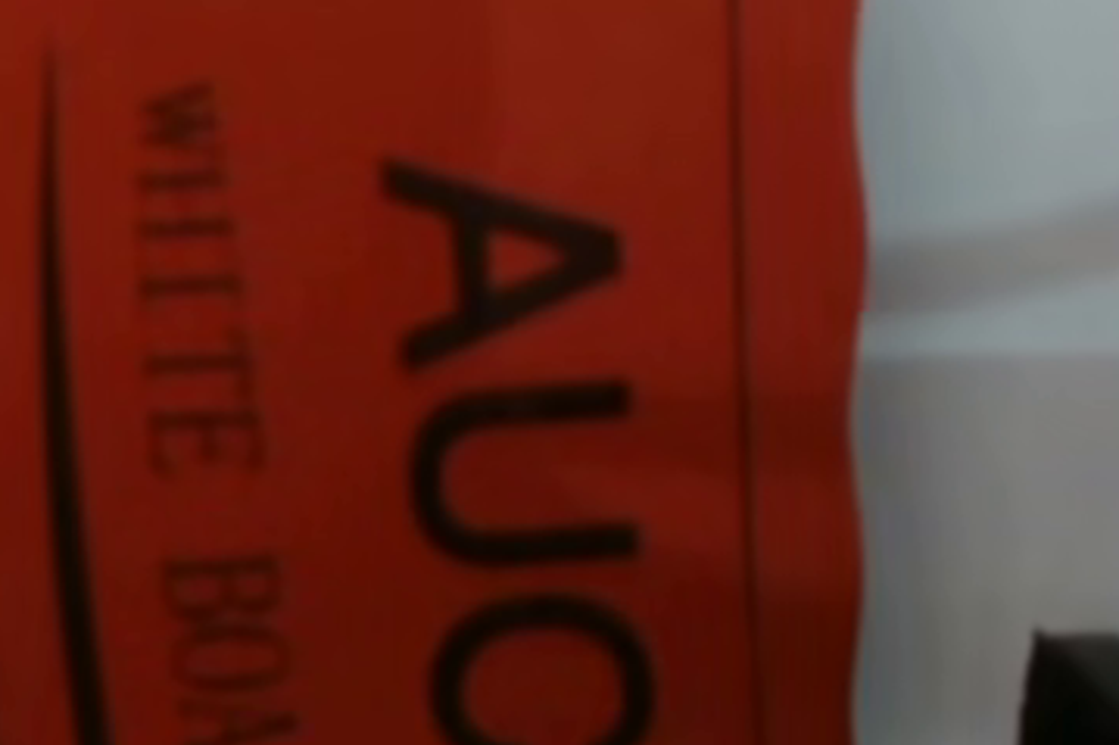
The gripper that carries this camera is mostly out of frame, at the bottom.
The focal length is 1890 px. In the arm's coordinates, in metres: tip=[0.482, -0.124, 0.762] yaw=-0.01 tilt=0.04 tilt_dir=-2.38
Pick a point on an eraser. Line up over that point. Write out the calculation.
Eraser: at (316, 360)
Spot straight below the gripper: (361, 739)
Offset right in the image ≈ -0.003 m
Offset up in the image ≈ 0.029 m
Image right, in the arm's axes = (cos(yaw), sin(yaw)) = (cos(-0.01), sin(-0.01)) = (1.000, -0.010)
Image up, in the arm's axes = (-sin(yaw), cos(yaw)) = (0.010, 1.000)
Move = offset right × image right + offset up × image up = -0.003 × (1.000, -0.010) + 0.029 × (0.010, 1.000) = (-0.003, 0.029) m
Goal = tip + move = (0.482, -0.124) + (-0.003, 0.029) = (0.479, -0.095) m
Distance to move = √((-0.003)² + 0.029²) = 0.029 m
Lined up before the move (within 0.02 m)? 0.029 ≥ 0.02, so no
